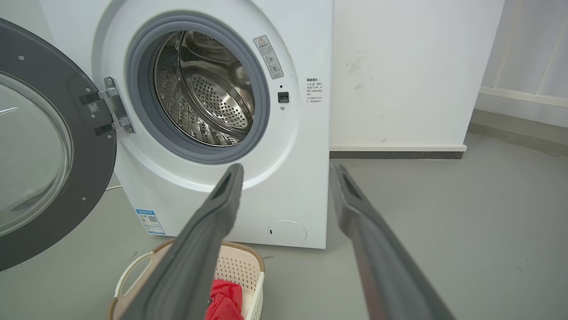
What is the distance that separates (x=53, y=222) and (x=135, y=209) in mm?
257

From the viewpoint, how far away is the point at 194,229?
0.243ft

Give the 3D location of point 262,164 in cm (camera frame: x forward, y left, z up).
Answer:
(55.7, 5.0, -1.6)

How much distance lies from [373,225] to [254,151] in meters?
0.483

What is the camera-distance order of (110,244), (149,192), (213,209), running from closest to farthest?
(213,209) < (149,192) < (110,244)

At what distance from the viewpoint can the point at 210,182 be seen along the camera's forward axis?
24.10 inches

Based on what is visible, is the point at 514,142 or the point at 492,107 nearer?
the point at 514,142

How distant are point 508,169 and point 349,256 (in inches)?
36.29

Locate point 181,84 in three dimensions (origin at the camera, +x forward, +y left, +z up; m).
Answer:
(0.876, 0.402, 0.295)

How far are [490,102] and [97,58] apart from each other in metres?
2.036

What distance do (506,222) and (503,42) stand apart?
3.847 ft

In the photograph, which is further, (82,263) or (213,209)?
(82,263)

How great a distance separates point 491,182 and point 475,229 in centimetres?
34.6

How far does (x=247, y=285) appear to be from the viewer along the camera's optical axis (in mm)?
581

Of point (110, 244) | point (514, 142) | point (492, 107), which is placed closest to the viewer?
point (110, 244)

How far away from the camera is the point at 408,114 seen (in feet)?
3.311

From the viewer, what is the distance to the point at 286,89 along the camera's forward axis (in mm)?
456

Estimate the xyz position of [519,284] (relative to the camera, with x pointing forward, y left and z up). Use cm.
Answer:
(53.2, -62.8, -33.3)

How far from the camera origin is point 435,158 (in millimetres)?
1087

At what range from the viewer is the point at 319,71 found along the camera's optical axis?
1.347ft

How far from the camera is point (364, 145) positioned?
1109 millimetres

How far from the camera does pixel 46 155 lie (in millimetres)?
423

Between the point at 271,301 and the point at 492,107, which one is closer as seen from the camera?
the point at 271,301
